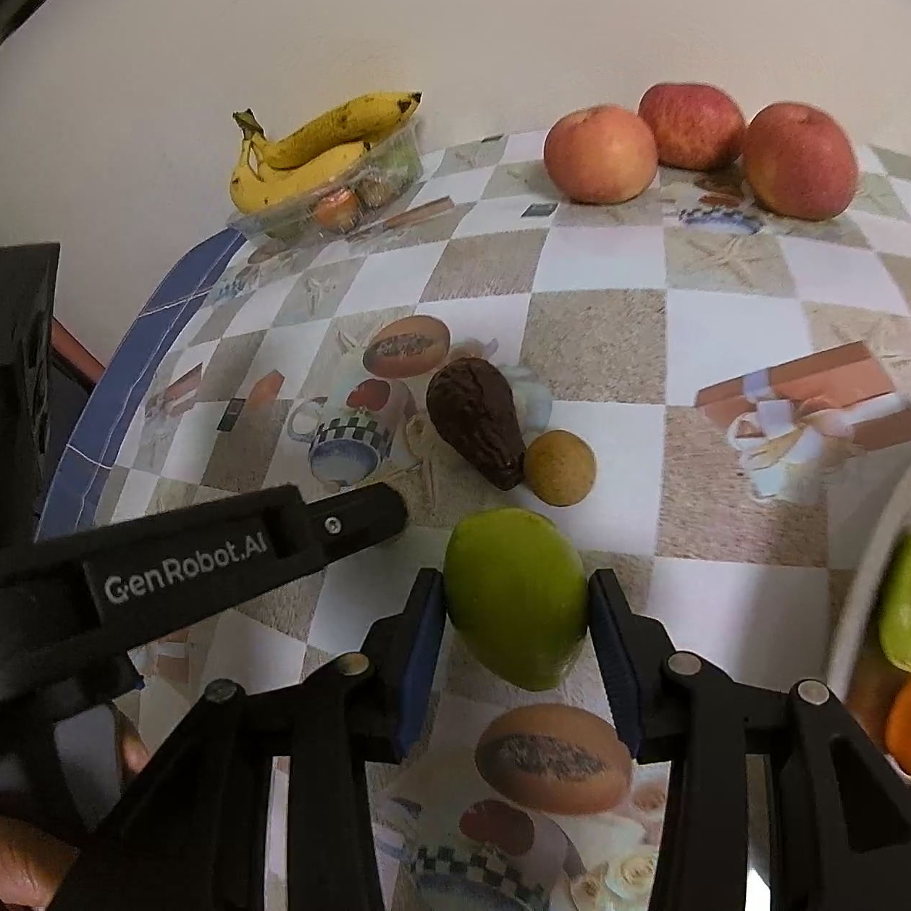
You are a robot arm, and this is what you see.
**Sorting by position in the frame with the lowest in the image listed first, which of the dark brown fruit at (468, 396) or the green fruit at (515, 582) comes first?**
the green fruit

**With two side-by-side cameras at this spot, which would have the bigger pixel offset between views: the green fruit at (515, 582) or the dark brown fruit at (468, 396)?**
the green fruit

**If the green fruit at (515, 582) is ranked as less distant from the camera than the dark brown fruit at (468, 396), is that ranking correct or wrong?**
correct

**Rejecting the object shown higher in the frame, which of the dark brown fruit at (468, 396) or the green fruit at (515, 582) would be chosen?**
the green fruit

